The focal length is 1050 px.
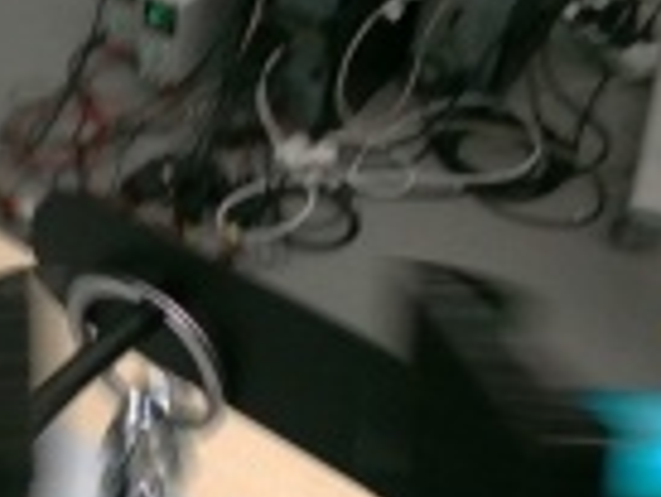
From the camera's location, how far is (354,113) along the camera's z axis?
1670mm

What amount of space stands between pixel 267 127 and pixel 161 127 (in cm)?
16.6

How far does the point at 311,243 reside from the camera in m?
1.45

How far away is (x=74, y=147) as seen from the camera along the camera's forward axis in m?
1.54

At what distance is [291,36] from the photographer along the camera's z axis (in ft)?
5.13

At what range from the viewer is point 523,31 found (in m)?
1.71

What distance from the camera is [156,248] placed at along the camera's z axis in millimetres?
142

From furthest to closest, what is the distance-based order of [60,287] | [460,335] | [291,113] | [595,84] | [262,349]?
[595,84] > [291,113] > [60,287] > [262,349] > [460,335]

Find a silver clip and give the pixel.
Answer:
(132, 460)

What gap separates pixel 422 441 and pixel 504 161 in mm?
1572

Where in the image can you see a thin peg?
(74, 383)

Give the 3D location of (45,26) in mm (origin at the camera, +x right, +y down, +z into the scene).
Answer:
(-497, -390, 1799)

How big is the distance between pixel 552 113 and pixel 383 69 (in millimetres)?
280

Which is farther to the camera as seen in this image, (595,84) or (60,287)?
(595,84)

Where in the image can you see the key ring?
(166,340)

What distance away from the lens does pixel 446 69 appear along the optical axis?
66.68 inches

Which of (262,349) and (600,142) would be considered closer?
(262,349)

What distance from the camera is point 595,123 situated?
5.736ft

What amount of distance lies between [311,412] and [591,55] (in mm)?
1837

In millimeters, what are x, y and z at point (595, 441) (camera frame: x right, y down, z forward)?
(18, 14, 78)
